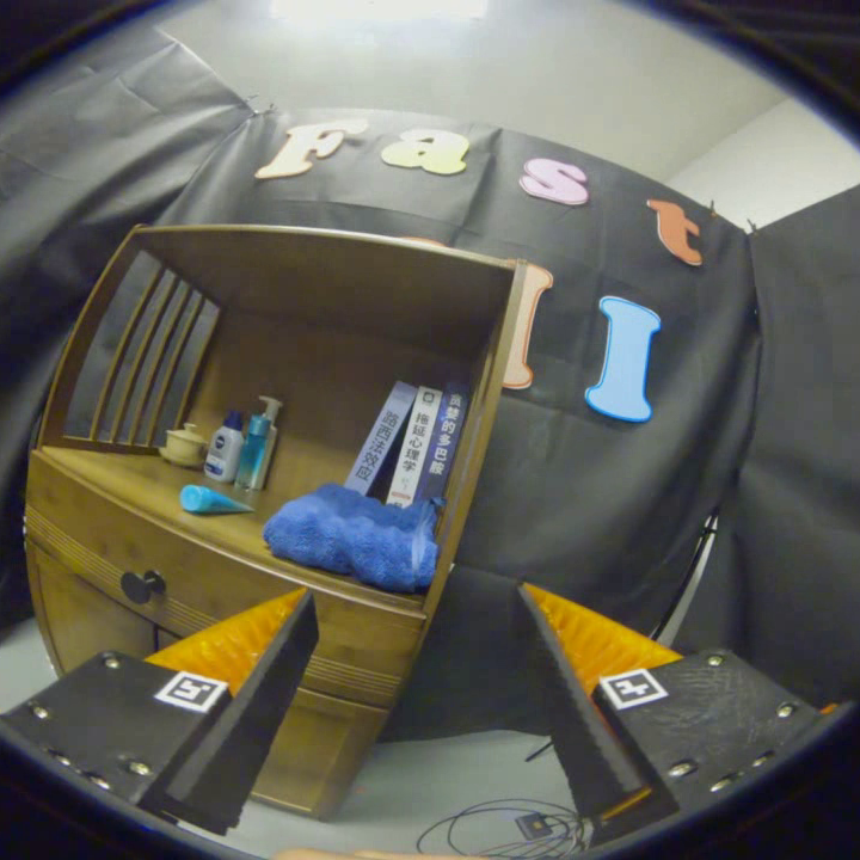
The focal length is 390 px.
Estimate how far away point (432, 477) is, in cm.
57.8
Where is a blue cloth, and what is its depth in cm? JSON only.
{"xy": [341, 533], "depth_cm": 36.0}
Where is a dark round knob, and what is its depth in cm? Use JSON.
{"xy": [139, 583], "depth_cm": 30.9}
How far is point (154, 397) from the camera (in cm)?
67.0
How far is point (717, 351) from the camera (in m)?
0.828
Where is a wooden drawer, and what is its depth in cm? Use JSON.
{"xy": [350, 646], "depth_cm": 33.5}
